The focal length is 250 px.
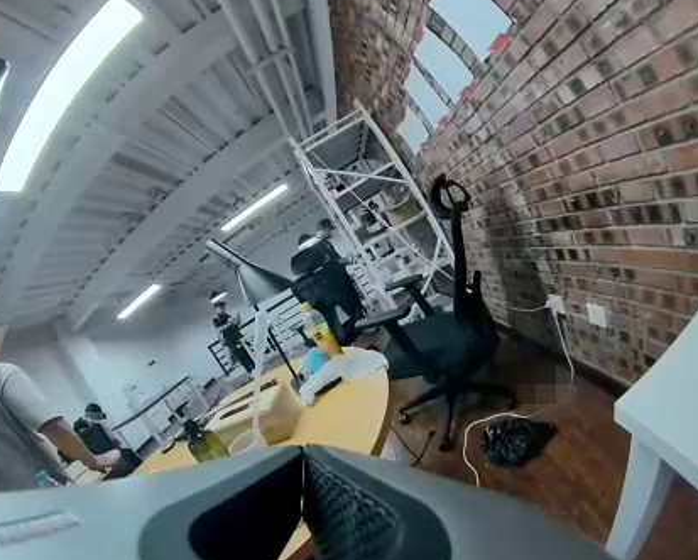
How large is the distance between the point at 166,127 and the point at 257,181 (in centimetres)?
196.0

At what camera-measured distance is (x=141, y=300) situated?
13.204 feet

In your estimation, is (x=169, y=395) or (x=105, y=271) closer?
(x=105, y=271)

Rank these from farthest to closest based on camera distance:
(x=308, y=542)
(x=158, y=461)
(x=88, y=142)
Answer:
(x=88, y=142), (x=158, y=461), (x=308, y=542)

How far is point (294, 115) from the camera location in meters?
2.78

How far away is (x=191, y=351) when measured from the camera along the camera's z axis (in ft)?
13.83

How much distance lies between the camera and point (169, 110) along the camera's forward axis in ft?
6.45

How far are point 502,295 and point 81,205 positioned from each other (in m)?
4.19

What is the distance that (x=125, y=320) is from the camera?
13.235ft

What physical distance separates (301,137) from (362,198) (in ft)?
5.74

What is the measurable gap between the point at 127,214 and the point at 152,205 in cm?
40.7

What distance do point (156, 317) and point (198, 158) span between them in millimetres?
3268

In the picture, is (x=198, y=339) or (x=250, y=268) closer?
(x=250, y=268)

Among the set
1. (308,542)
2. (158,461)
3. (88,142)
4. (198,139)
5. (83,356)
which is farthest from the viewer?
(83,356)

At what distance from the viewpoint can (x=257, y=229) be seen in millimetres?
4476

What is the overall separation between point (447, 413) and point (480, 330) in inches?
18.86

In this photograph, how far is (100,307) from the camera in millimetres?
3770

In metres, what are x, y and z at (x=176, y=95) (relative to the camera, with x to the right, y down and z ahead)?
(-1.512, -1.829, 1.858)

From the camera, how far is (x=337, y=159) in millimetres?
2609

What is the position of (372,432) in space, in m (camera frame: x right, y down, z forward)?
(0.046, 0.246, 0.376)

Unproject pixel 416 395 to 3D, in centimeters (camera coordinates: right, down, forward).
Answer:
(46.1, 73.2, 156.0)

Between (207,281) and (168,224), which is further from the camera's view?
(207,281)

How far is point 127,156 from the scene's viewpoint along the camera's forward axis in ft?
6.69
